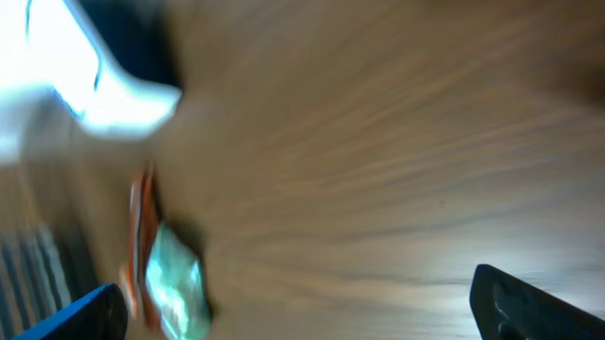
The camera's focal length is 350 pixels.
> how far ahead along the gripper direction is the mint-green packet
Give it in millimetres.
177 millimetres.
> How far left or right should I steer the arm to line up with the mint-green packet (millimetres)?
105 millimetres left.
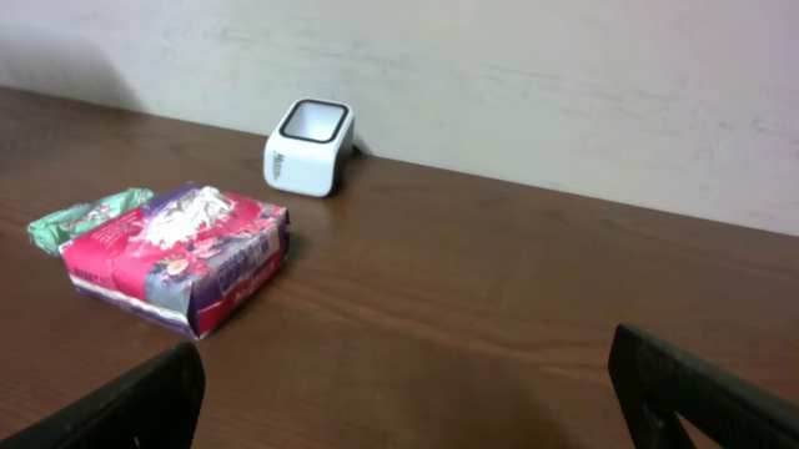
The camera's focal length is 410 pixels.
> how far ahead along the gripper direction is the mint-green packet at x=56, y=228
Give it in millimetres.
232 millimetres.
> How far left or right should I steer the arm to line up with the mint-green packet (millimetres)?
288 millimetres left.
